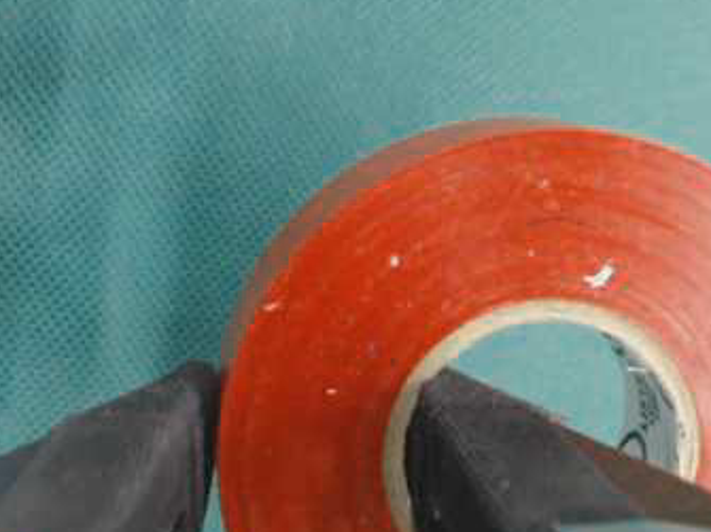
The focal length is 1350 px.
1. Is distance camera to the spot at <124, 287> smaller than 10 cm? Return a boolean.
false
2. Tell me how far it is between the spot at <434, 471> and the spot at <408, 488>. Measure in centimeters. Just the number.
1.9
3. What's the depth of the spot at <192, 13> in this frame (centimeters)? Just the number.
20.0
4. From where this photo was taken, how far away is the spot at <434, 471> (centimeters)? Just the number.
12.8
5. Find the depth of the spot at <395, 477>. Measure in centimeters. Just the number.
14.5
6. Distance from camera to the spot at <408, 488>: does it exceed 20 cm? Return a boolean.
false
